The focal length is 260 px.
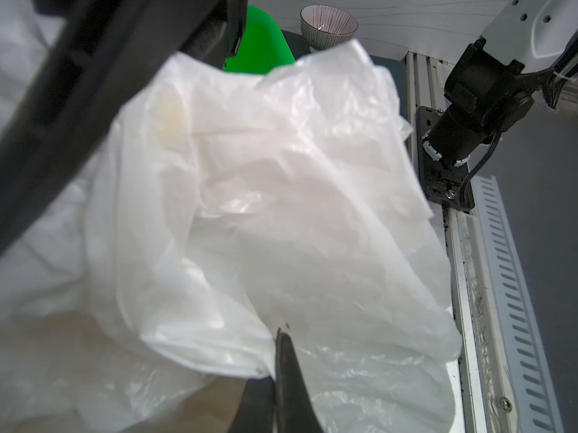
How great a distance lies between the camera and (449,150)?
0.369m

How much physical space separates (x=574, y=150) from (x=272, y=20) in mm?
557

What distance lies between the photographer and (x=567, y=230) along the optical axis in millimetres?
372

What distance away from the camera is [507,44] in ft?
0.868

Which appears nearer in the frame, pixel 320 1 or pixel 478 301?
pixel 478 301

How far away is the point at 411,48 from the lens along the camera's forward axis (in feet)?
1.827

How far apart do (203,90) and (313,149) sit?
0.100 ft

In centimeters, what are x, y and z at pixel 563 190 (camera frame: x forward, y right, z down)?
(41.4, 41.8, -3.8)

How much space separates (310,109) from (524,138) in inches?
22.78

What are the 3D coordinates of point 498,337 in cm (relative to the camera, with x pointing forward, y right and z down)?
(27.8, 21.2, 11.4)

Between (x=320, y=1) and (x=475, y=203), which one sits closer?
(x=475, y=203)

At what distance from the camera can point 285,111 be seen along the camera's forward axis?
0.066 metres

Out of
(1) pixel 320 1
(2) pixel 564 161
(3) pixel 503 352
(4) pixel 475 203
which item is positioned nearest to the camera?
(3) pixel 503 352

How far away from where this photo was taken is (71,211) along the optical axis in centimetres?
5.7

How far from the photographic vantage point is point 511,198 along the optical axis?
1.262ft

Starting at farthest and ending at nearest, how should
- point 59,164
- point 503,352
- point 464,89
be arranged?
1. point 464,89
2. point 503,352
3. point 59,164

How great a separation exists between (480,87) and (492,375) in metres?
0.283

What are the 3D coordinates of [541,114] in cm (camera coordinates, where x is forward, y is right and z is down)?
(52.1, 49.2, -18.7)

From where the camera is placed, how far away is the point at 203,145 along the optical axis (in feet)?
0.208

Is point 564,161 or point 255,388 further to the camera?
point 564,161

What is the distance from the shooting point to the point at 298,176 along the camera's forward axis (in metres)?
0.068

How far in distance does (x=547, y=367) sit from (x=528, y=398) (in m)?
0.042

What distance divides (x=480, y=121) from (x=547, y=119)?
0.334 metres
